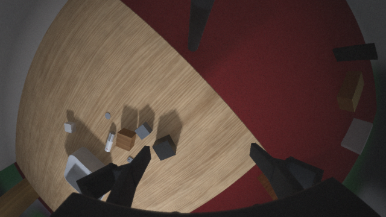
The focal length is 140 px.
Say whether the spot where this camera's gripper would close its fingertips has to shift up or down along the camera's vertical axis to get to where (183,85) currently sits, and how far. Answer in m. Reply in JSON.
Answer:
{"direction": "up", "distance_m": 0.103}

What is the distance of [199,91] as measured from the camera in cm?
34.4

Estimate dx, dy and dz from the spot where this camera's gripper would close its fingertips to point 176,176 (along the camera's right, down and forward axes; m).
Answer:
(-0.059, 0.157, 0.242)

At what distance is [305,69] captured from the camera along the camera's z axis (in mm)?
1201

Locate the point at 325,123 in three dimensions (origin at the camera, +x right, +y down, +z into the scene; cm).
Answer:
(190.2, 22.1, 134.3)

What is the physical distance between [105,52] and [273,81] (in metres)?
1.371

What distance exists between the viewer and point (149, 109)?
0.345 m

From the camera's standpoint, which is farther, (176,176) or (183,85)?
(176,176)

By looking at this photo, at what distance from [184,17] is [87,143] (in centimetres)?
120.7

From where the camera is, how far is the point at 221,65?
1156 millimetres

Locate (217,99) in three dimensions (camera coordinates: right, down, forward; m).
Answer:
(0.062, -0.022, 0.350)

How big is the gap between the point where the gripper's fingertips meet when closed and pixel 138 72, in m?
0.277

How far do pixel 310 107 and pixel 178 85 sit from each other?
175.0 centimetres

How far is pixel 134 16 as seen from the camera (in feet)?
0.987

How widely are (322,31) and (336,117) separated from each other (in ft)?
4.373

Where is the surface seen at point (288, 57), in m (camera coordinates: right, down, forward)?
(1.031, -0.546, 1.172)

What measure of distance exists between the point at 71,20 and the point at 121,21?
232mm

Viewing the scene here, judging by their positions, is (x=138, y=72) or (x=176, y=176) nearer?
(x=138, y=72)

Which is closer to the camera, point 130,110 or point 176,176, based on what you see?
point 130,110

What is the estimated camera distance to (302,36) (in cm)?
113.5

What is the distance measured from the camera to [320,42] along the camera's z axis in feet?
3.784

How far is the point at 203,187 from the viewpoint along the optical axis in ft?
1.290

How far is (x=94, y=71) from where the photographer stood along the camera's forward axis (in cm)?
31.8

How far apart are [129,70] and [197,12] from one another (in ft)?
1.202
